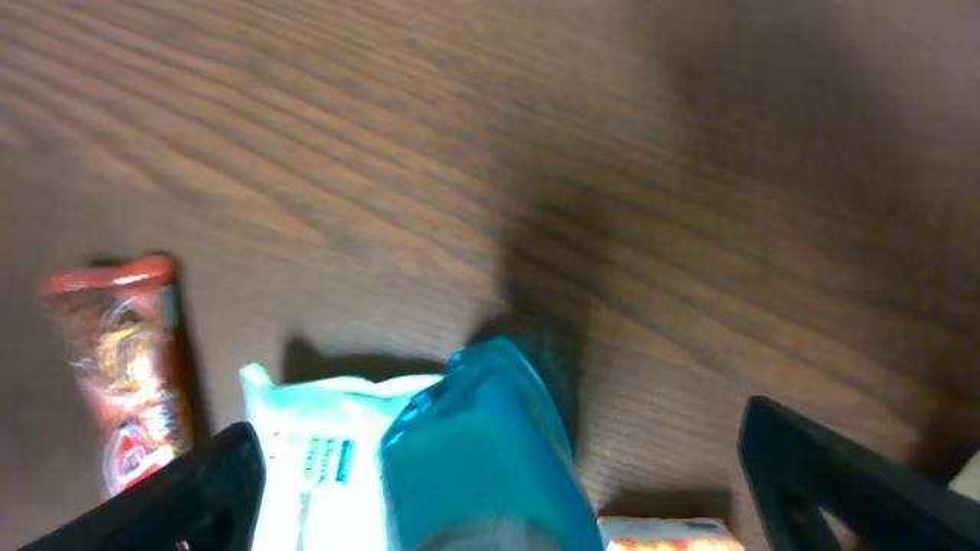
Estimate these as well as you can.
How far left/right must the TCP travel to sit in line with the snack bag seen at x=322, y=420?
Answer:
Left: 65 millimeters
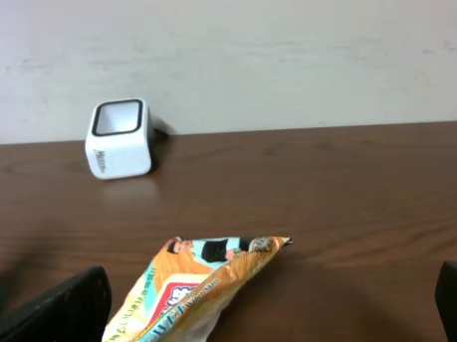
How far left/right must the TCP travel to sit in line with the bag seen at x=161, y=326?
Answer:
Left: 65 millimeters
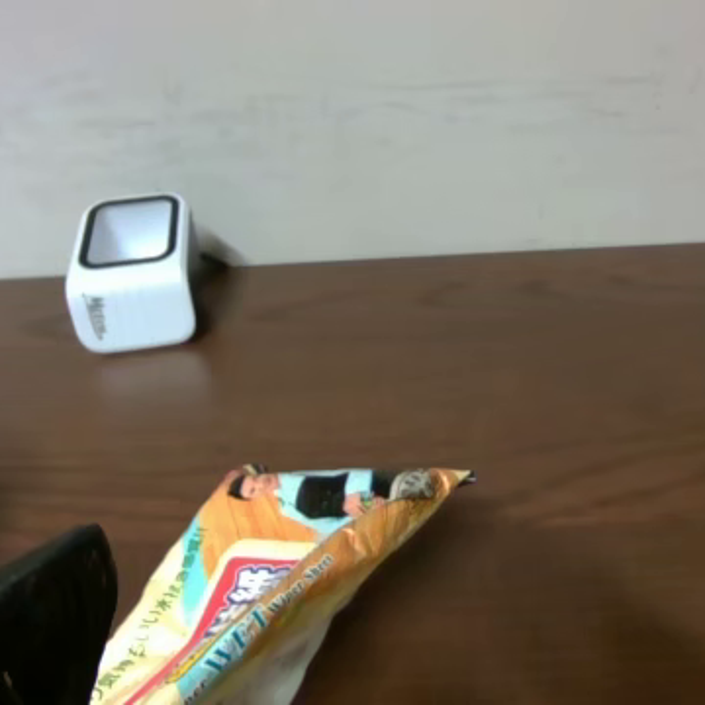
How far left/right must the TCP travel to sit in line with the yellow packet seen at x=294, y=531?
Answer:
Left: 53 millimeters
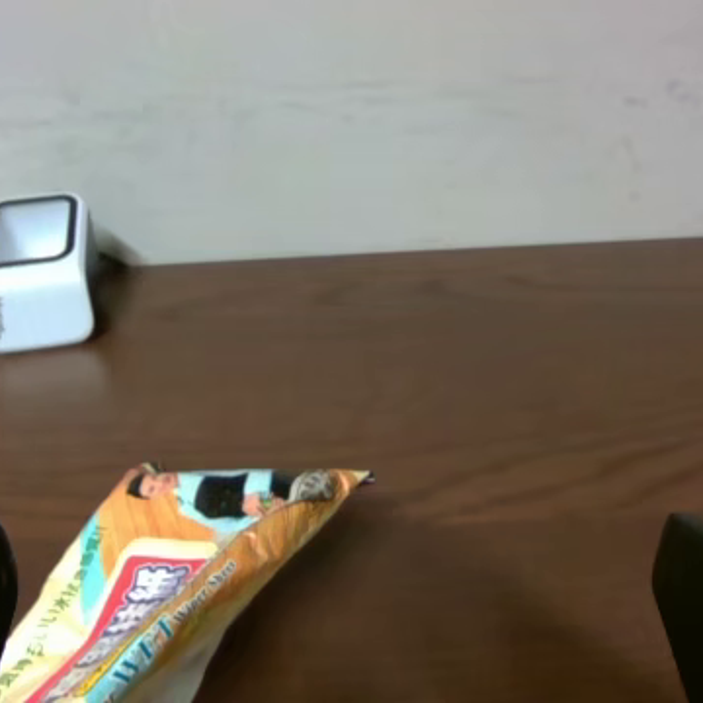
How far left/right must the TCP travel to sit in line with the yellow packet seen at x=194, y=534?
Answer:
Left: 53 millimeters
